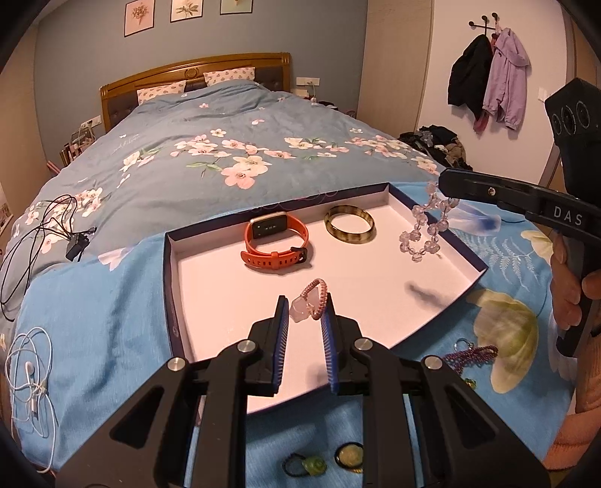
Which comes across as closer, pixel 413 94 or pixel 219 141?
pixel 219 141

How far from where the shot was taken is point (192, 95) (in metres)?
1.354

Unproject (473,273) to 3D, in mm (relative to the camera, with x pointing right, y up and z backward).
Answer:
(195, -36, -211)

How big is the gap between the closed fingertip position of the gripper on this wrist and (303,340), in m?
0.058

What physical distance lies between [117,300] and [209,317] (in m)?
0.103

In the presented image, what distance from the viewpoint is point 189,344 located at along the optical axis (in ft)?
0.513

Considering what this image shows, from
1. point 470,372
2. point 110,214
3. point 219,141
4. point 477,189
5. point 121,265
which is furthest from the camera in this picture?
point 219,141

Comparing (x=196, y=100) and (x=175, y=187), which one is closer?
(x=175, y=187)

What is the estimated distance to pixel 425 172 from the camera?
649 millimetres

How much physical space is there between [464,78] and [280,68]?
5.102ft

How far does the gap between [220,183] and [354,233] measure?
314mm

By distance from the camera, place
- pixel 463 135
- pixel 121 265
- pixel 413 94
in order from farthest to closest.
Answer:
pixel 413 94 > pixel 463 135 > pixel 121 265

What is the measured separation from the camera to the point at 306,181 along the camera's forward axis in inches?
19.35

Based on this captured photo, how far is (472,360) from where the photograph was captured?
14.8 cm

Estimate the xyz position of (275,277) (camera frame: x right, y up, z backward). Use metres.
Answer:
(-0.026, -0.033, -0.215)

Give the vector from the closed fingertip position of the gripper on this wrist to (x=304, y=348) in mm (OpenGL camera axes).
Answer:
(1, -47, -34)

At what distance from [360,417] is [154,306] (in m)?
0.195

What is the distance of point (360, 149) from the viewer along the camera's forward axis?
2.485 feet

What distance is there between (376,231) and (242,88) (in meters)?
1.740

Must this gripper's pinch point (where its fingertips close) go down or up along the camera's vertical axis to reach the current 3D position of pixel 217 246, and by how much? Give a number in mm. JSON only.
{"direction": "up", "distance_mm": 30}

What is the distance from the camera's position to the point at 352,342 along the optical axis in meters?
0.082

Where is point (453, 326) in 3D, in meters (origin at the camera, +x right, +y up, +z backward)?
(0.144, -0.081, -0.177)

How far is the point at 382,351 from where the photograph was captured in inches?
2.87

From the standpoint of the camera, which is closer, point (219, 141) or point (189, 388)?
point (189, 388)

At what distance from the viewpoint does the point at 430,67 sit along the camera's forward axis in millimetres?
1272

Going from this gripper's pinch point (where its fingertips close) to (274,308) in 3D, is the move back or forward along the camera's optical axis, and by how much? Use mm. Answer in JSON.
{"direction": "forward", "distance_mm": 60}

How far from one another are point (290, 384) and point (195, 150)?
0.596 metres
